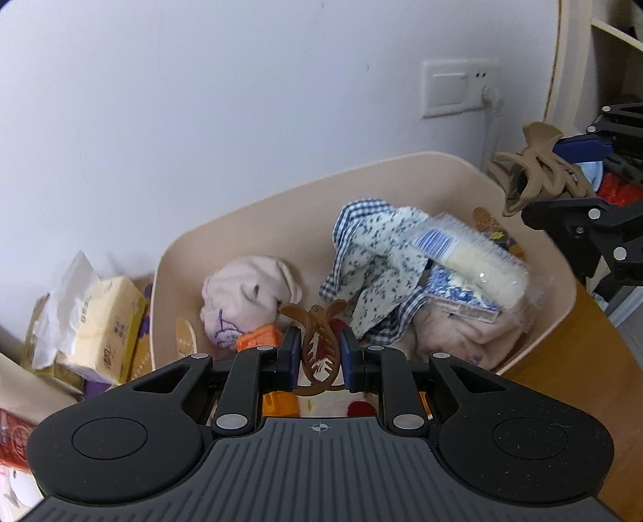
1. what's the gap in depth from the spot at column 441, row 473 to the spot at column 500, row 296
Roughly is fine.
It's 16 centimetres farther away.
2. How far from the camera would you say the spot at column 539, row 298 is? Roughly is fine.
Maybe 20 centimetres.
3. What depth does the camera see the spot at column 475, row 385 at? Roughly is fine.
It's 8 centimetres away.
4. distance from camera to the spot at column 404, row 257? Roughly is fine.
Close to 24 centimetres.
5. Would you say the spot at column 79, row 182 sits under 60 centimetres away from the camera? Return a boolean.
true
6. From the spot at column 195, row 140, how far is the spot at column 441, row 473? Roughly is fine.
Somewhere around 36 centimetres.
